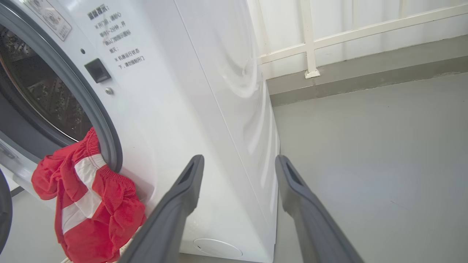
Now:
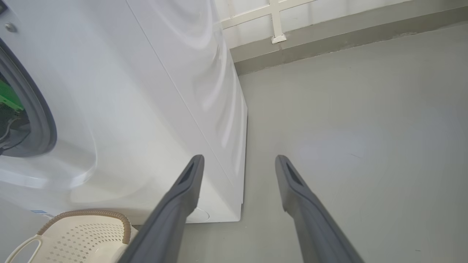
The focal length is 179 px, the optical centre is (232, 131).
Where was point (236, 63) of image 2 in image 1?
[271, 96]
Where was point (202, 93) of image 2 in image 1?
[248, 137]
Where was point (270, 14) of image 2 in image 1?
[304, 52]
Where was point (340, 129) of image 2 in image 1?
[379, 173]
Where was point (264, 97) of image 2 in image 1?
[297, 131]
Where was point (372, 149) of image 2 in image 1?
[416, 199]
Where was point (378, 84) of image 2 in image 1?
[419, 127]
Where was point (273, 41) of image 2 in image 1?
[307, 76]
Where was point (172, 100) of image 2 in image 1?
[229, 150]
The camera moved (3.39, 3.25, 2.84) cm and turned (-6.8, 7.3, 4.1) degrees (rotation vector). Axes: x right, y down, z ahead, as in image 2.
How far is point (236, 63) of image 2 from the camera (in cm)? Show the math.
In image 1: (271, 96)
Lens distortion: small
Without the rotation = (271, 96) rotated by (6.8, -7.3, -4.1) degrees = (245, 72)
Shift in x = 245 - 236 = 9 px, too small to triangulate
Estimated depth ≈ 84.3 cm
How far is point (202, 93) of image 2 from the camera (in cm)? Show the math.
In image 1: (248, 137)
Lens distortion: small
Without the rotation = (248, 137) rotated by (6.8, -7.3, -4.1) degrees = (225, 115)
Shift in x = 225 - 202 = 23 px
Pixels from centre = 225 - 232 = -7 px
Depth = (focal length · move right - pixels from centre · move ahead) / shift = (179 · 3.39 - (-7) · 2.84) / 23 = (606.81 - (-19.88)) / 23 = 626.69 / 23 = 27.2 cm
